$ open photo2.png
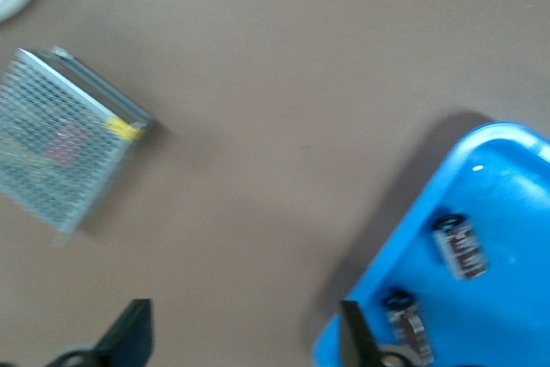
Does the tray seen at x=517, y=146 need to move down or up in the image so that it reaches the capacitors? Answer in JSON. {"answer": "down"}
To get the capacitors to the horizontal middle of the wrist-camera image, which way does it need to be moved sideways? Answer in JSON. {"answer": "left"}
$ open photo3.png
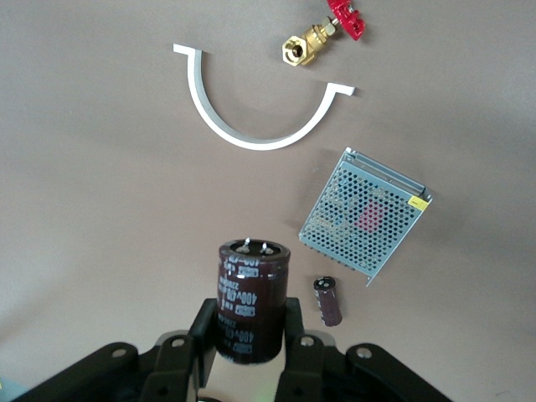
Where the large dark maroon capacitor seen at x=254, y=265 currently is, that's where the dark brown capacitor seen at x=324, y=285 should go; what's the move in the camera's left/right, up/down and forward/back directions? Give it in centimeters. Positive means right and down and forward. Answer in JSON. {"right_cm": -7.8, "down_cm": -8.3, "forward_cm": -30.4}
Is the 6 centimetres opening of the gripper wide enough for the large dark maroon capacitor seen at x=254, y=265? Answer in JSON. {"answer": true}
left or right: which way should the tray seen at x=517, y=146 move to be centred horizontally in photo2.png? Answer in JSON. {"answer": "left"}
